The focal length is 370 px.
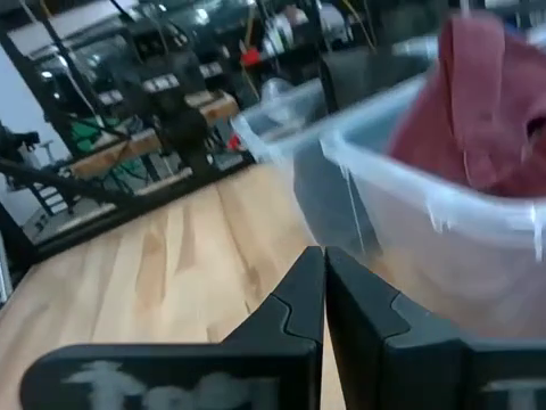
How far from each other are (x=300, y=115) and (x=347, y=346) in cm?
40.9

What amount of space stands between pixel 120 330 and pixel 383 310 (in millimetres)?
418

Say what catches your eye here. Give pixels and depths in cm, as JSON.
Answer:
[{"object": "maroon hat", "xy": [501, 114], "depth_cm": 24.5}]

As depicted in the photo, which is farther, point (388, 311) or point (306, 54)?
point (306, 54)

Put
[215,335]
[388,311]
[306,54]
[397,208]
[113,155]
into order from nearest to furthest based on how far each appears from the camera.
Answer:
1. [388,311]
2. [397,208]
3. [215,335]
4. [113,155]
5. [306,54]

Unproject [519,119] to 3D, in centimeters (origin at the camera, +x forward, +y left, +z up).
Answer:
(23.9, -16.6, 5.8)

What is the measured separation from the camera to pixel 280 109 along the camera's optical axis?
453mm

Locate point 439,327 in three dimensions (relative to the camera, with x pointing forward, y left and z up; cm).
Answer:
(6.1, -2.8, -2.1)

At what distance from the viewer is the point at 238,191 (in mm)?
658

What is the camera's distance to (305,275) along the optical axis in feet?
0.275

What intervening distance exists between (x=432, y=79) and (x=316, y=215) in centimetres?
14.7

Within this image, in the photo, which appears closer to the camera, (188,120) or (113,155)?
(188,120)

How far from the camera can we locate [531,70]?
25.4 cm

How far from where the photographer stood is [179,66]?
20.81 inches

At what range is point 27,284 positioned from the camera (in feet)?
2.105

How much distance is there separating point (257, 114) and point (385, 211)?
0.243 metres

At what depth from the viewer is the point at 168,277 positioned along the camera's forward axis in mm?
483

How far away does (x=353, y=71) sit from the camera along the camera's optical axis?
0.425 meters
